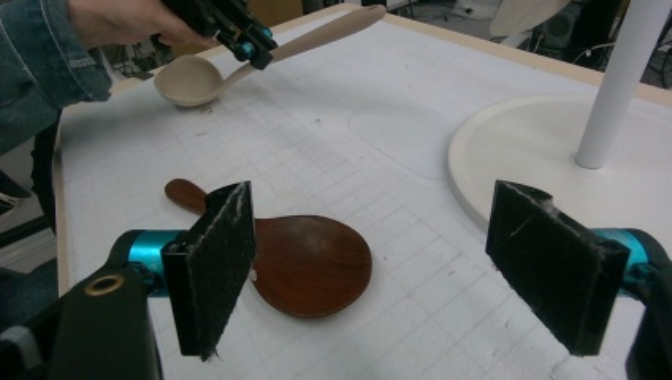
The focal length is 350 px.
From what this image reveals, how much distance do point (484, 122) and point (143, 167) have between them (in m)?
0.346

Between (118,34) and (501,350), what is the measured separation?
443mm

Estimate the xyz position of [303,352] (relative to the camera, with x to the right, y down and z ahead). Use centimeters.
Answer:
(-1.9, 9.5, 20.1)

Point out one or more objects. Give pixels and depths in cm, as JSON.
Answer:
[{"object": "dark wooden spoon", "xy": [297, 257], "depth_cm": 23.8}]

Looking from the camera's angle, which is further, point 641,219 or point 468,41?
point 468,41

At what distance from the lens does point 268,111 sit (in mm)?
410

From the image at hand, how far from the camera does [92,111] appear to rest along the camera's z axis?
1.590 ft

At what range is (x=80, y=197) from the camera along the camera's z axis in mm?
342

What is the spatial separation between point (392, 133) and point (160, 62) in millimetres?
2183

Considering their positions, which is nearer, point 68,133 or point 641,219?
point 641,219

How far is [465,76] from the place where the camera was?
0.405 meters

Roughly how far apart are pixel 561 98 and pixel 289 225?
28.1 cm

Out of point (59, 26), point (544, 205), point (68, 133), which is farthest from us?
point (68, 133)

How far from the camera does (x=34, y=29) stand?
325 mm

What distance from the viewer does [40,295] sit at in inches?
13.91

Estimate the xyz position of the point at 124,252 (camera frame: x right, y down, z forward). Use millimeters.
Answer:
(-45, 13, 73)

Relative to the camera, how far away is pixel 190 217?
0.296 m

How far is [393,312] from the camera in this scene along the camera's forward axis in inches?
8.26
